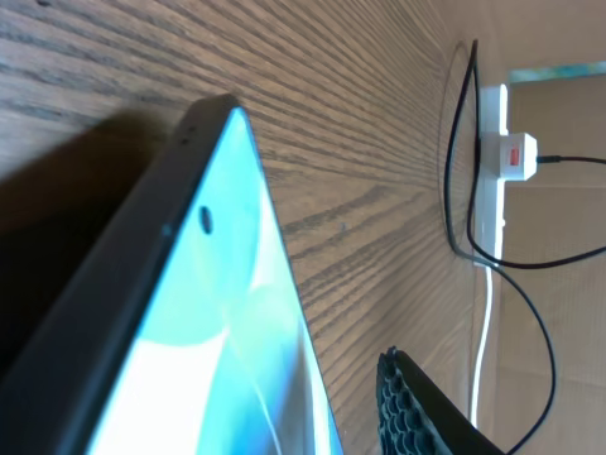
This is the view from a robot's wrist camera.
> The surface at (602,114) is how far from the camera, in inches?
Roughly 30.4 in.
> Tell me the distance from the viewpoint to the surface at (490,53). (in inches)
Somewhere near 20.7 in.
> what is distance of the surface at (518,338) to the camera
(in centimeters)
Roughly 86.0 cm.
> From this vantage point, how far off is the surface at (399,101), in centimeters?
I'd say 21.5 cm.
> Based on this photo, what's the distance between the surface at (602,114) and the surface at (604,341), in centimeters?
Close to 43.7 cm.
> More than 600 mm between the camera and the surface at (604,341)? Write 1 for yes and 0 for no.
1
